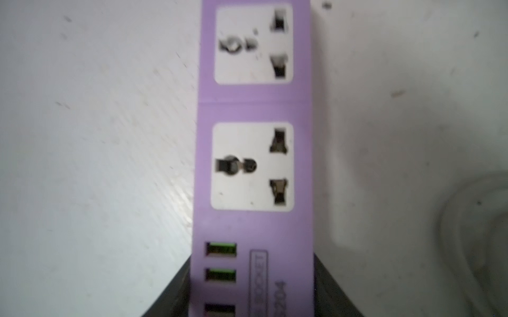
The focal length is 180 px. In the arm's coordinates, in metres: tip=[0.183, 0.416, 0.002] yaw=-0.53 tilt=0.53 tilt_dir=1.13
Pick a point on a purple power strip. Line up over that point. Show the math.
Purple power strip: at (270, 288)
Going straight down, the gripper lands at: (251, 257)
Offset right in the image ≈ 0.009 m
Offset up in the image ≈ 0.006 m (as if seen from straight overhead; perspective puts the point's pixel below the landing spot)
Image right, in the arm's axes = (cos(yaw), sin(yaw)) = (cos(-0.53), sin(-0.53)) = (0.863, -0.506)
Image up, in the arm's axes = (-sin(yaw), cos(yaw)) = (0.506, 0.863)
Move = offset right × image right + offset up × image up = 0.009 × (0.863, -0.506) + 0.006 × (0.506, 0.863) = (0.011, 0.001) m
Goal = tip + move = (0.183, 0.416) + (0.011, 0.001) = (0.194, 0.417) m
Distance to move = √(0.011² + 0.001²) = 0.011 m
Lined up already (within 0.02 m)? 0.011 < 0.02, so yes
